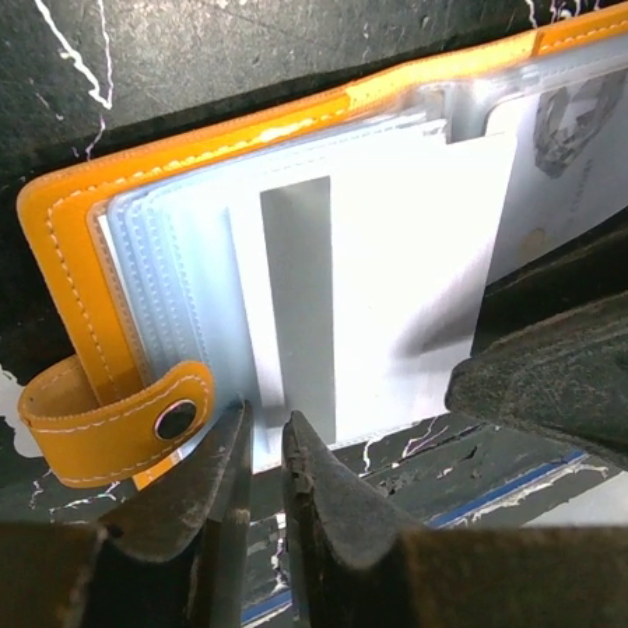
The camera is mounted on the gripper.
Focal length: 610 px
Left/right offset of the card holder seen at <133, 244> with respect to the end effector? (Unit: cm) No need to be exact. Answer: left by 2 centimetres
